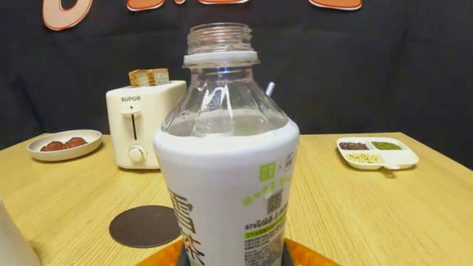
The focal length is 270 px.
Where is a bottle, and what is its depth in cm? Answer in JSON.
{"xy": [227, 134], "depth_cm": 8.3}
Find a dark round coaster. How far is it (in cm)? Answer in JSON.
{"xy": [144, 228], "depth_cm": 24.8}
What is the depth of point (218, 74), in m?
0.093
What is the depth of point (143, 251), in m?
0.216
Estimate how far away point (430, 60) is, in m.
0.510
